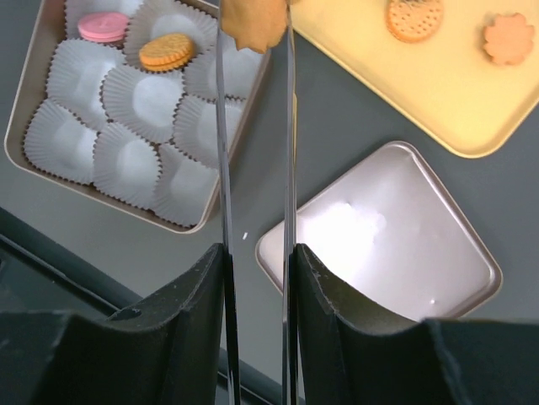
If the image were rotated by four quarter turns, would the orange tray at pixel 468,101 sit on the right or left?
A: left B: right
B: right
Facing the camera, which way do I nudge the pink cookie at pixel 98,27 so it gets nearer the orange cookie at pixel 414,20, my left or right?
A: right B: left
B: left
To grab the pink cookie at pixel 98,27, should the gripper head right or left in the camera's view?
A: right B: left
B: left
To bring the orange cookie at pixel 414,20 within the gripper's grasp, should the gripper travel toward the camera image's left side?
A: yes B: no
B: no
